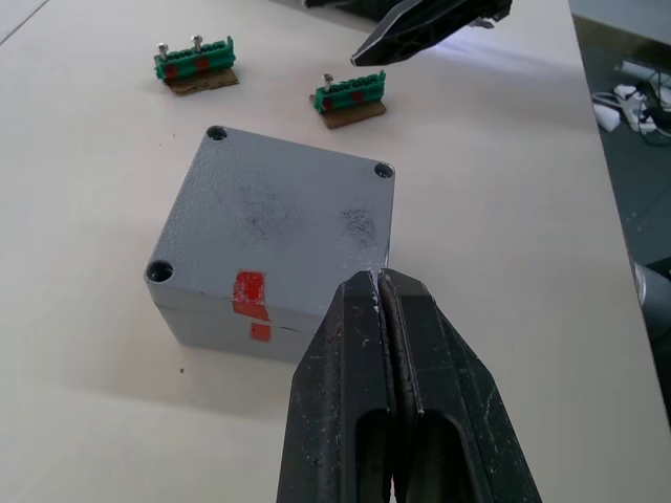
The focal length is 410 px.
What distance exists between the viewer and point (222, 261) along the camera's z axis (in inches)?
5.10

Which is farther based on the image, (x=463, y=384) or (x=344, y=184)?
(x=344, y=184)

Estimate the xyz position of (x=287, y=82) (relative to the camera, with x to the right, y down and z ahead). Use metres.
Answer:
(-0.030, -0.107, 0.262)

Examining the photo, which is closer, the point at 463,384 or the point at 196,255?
the point at 463,384

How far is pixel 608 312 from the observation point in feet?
0.697

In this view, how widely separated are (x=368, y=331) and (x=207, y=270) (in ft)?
0.239

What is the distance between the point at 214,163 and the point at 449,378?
117mm

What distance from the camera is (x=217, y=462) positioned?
0.488ft

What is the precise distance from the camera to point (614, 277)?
225 millimetres

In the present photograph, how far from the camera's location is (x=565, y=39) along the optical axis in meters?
0.350

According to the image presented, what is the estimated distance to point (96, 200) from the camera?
195mm

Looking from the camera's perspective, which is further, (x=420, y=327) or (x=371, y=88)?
(x=371, y=88)

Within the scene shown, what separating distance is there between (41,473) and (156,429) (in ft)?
0.121

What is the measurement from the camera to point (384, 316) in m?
0.076

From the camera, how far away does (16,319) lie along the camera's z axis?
0.160 m

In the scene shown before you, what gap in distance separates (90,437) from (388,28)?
0.236 meters

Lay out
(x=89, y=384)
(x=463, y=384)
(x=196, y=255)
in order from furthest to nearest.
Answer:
(x=89, y=384), (x=196, y=255), (x=463, y=384)

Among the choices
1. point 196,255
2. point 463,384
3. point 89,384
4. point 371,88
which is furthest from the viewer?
point 371,88

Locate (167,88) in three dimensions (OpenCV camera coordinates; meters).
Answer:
(-0.099, -0.095, 0.242)

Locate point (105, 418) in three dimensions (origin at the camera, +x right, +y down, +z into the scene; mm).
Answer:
(-84, 62, 149)

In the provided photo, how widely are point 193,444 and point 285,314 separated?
0.067 m

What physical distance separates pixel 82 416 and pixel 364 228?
0.123m

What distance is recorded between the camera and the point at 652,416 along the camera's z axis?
188 millimetres
